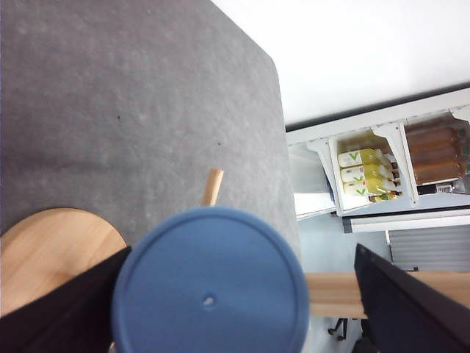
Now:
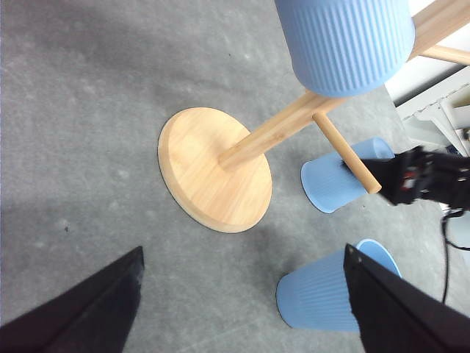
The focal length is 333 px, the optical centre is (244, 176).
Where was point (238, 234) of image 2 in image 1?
out of view
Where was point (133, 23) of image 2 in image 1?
out of view
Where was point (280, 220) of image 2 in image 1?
hidden
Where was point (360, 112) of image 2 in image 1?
[255, 171]
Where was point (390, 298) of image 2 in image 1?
on the gripper
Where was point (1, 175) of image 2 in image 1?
out of view
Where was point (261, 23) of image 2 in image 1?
[171, 66]
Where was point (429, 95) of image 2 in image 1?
[321, 129]
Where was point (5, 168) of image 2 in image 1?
out of view
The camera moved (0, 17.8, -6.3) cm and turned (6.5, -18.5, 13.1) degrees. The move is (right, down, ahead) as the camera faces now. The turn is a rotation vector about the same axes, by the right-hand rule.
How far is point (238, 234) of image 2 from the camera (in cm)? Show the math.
Same point in image 1: out of view, so can't triangulate
Depth ≈ 36.6 cm
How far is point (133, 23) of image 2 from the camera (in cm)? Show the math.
Same point in image 1: out of view, so can't triangulate
Depth ≈ 39.2 cm
